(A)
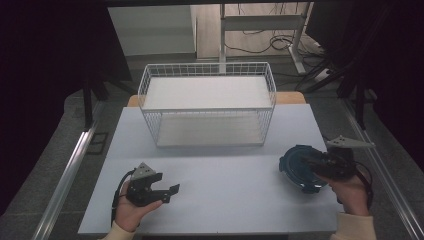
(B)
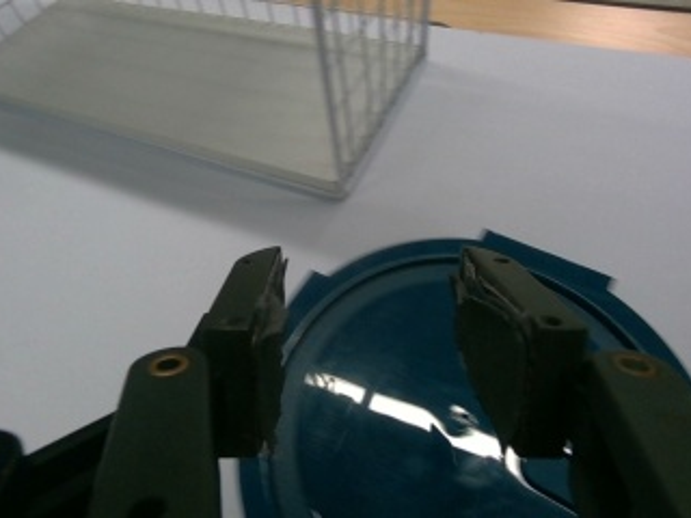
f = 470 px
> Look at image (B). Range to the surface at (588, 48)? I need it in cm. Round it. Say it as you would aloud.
Thirty-seven centimetres.
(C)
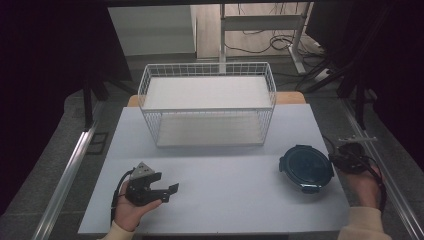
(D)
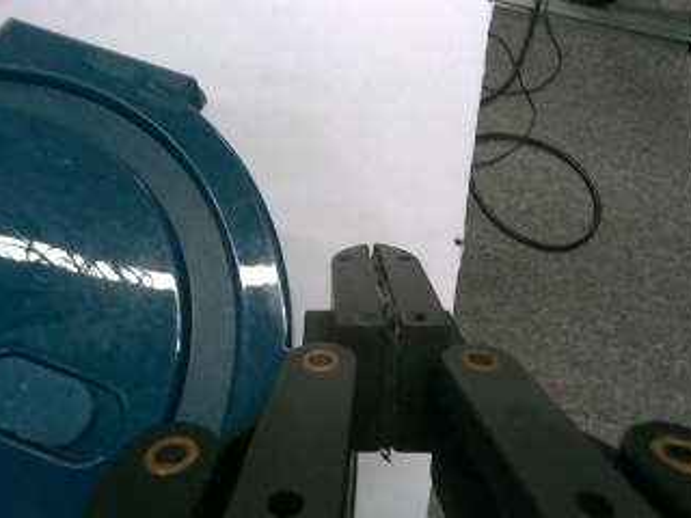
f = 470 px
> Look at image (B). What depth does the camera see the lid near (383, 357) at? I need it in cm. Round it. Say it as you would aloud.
Twenty-three centimetres.
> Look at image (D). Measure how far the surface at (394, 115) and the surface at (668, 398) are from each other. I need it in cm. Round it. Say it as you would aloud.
Ninety-eight centimetres.
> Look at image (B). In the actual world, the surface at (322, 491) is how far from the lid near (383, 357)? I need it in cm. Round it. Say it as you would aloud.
Seven centimetres.
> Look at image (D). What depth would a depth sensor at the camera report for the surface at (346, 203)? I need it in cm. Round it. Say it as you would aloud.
Nineteen centimetres.
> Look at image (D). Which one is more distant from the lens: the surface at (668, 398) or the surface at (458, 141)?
The surface at (668, 398).
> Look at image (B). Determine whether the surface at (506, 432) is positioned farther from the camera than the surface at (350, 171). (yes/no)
No.
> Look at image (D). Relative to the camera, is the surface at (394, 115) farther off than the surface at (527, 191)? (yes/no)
No.
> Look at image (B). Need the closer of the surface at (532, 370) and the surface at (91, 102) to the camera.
The surface at (532, 370).
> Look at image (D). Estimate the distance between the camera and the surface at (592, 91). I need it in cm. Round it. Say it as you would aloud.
One hundred fifteen centimetres.
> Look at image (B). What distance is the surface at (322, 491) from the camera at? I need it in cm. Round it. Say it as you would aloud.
Twenty centimetres.
